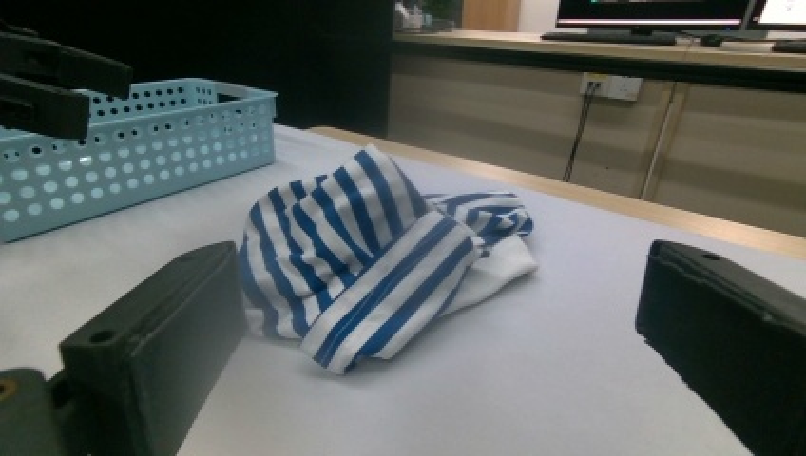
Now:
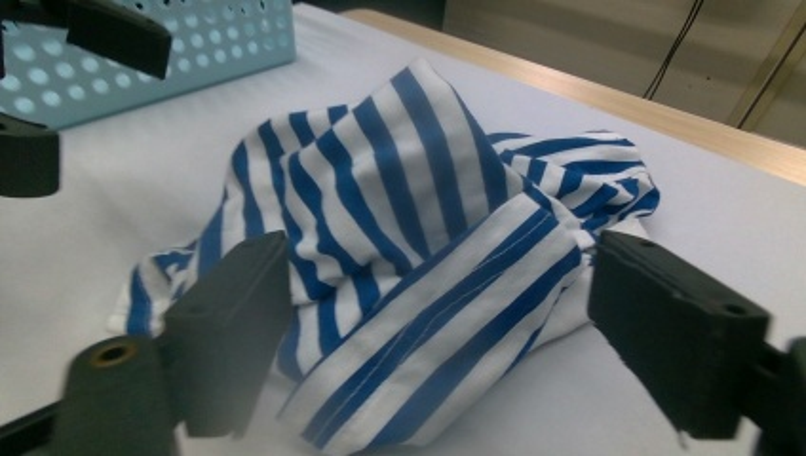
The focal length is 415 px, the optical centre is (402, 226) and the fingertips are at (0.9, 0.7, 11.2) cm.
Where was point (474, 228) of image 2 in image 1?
[407, 229]
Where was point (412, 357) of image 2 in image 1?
[379, 306]
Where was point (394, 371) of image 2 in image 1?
[368, 314]
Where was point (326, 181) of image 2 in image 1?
[317, 216]
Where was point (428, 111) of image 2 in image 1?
[377, 170]
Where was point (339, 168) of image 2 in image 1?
[325, 207]
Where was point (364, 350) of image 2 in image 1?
[349, 302]
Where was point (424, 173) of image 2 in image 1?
[377, 206]
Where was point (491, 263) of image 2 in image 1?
[419, 248]
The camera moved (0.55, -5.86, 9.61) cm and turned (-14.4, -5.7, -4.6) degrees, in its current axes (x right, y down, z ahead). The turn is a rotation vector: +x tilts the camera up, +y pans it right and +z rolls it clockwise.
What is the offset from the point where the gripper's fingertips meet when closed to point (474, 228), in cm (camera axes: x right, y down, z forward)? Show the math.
In image 1: (407, 229)
Lens distortion: small
With the camera's turn undone = (407, 229) rotated by (14.4, 5.7, 4.6) degrees = (453, 124)
Parallax in y = 124 − 228 = -104 px
Pixels from centre = 124 − 226 = -102 px
Depth = (focal length × move down − pixels from centre × move ahead) / parallax = (415 × (-5.86) − (-102) × 9.61) / (-104) = (-2431.9 − (-980.22)) / (-104) = -1451.68 / (-104) = 14.0 cm
Right of the camera = (x − centre x) × depth / focal length = (474 − 402) × 14.0 / 415 = 2.4 cm
Down from the camera = (y − centre y) × depth / focal length = (228 − 226) × 14.0 / 415 = 0.1 cm
From the fingertips = (right, down, depth) − fingertips = (2.4, 0.1, 14.0) − (0.9, 0.7, 11.2) = (1.5, -0.6, 2.8) cm
Would closing now pinch that exact spot? no
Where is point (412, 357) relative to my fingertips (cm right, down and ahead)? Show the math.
In image 1: (379, 306)
Lens distortion: small
With the camera's turn undone = (379, 306) rotated by (14.4, 5.7, 4.6) degrees = (418, 200)
Parallax in y = 200 − 357 = -157 px
Pixels from centre = 200 − 226 = -26 px
Depth = (focal length × move down − pixels from centre × move ahead) / parallax = (415 × (-5.86) − (-26) × 9.61) / (-157) = (-2431.9 − (-249.86)) / (-157) = -2182.04 / (-157) = 13.9 cm
Right of the camera = (x − centre x) × depth / focal length = (412 − 402) × 13.9 / 415 = 0.3 cm
Down from the camera = (y − centre y) × depth / focal length = (357 − 226) × 13.9 / 415 = 4.4 cm
From the fingertips = (right, down, depth) − fingertips = (0.3, 4.4, 13.9) − (0.9, 0.7, 11.2) = (-0.6, 3.7, 2.7) cm
Would closing now pinch that exact spot? no
